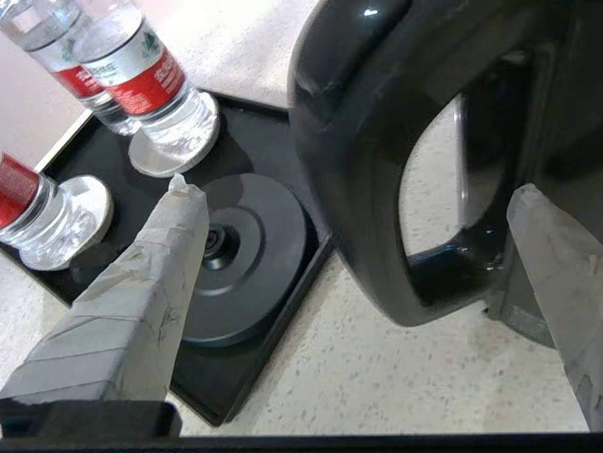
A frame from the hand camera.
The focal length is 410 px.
sensor-to-pixel x=15, y=238 distance: 35 cm
pixel x=330, y=314 range from camera: 27 cm
pixel x=93, y=68 vs pixel x=191, y=136 closest: pixel x=93, y=68
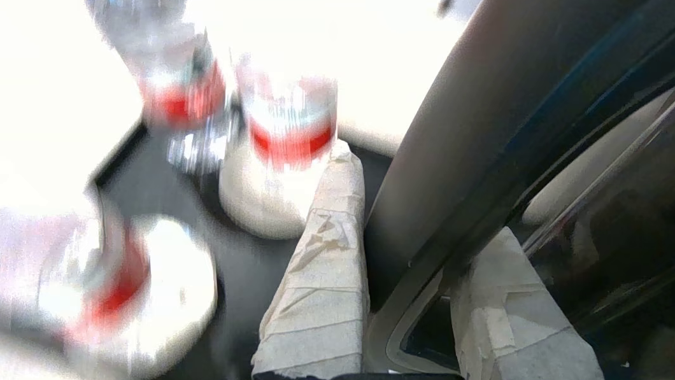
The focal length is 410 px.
sensor-to-pixel x=11, y=190 distance: 34 cm
pixel x=197, y=95 range from camera: 28 cm
pixel x=177, y=15 vs pixel x=15, y=153 closest: pixel x=177, y=15
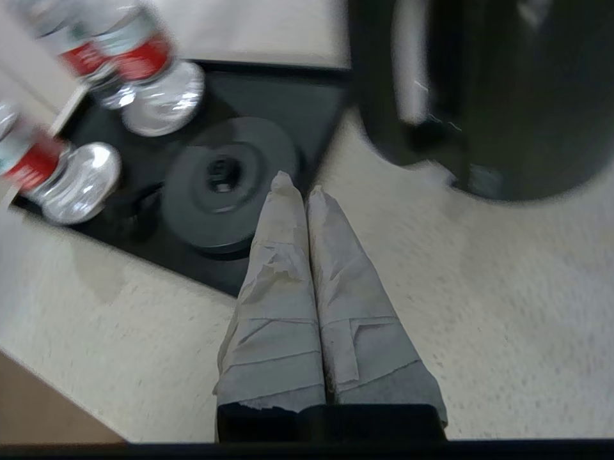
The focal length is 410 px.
sensor-to-pixel x=563, y=393 distance: 24 cm
pixel x=204, y=195 range from camera: 37 cm
pixel x=185, y=302 vs pixel x=261, y=62 closest: pixel x=185, y=302
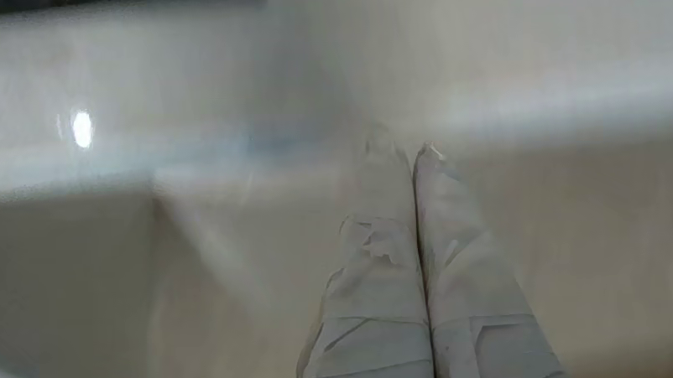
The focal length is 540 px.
sensor-to-pixel x=614, y=12 distance: 43 cm
pixel x=263, y=79 range from camera: 39 cm
